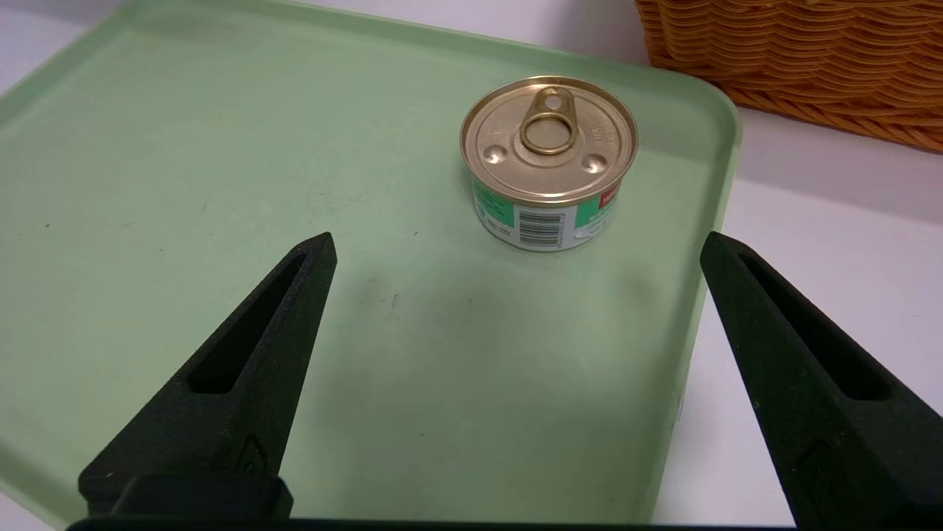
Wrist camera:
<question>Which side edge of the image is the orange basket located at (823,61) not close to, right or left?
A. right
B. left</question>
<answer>B. left</answer>
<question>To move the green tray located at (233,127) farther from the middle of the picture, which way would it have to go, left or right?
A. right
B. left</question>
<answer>B. left</answer>
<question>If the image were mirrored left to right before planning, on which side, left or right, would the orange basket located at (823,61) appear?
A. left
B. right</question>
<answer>A. left</answer>
